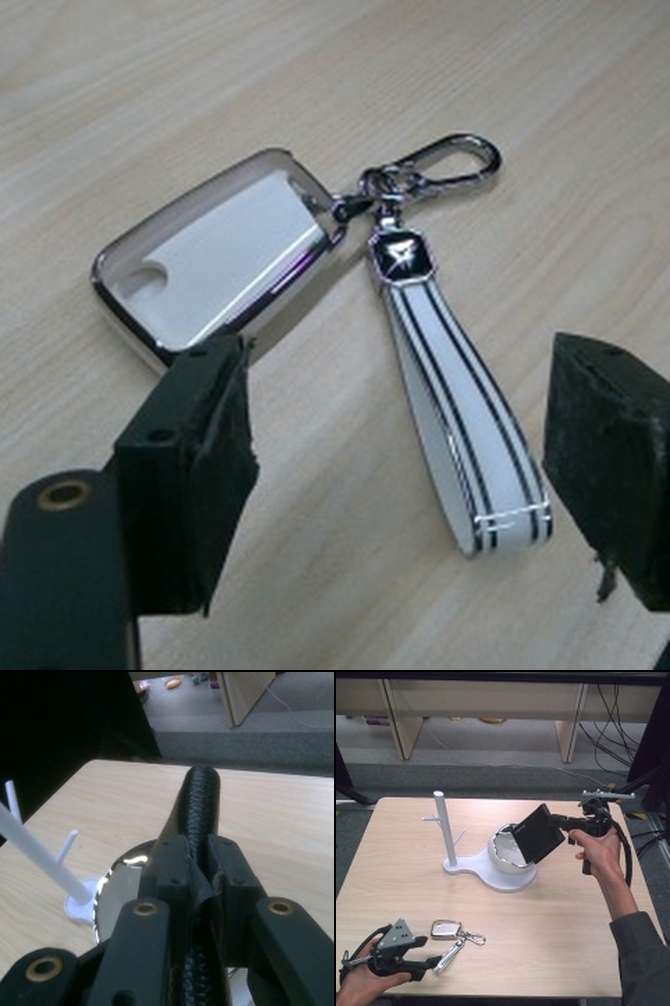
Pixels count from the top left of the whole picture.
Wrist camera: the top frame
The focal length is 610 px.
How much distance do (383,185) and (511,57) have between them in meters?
0.09

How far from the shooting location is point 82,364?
0.498 ft

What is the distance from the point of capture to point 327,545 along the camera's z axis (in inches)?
5.29

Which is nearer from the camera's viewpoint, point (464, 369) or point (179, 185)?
point (464, 369)

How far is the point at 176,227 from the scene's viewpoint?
0.16 meters

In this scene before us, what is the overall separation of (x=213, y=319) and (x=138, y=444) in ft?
0.26

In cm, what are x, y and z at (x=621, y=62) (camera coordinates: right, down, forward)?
(10.9, -10.4, 22.7)

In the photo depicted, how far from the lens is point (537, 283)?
6.81 inches

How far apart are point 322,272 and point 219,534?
0.10 metres

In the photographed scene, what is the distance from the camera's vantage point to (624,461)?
76 millimetres

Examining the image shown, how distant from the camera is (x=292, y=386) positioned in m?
0.15

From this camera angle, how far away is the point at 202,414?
79 millimetres

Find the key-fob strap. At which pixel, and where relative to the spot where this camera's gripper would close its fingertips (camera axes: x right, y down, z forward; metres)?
[461,420], offset (0.015, 0.011, 0.018)

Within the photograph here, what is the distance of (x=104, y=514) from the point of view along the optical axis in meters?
0.07

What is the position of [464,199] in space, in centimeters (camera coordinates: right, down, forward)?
(4.0, -4.2, 18.7)

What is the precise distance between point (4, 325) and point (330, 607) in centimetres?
10.6

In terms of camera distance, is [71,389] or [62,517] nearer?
[62,517]

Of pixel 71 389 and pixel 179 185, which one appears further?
pixel 179 185
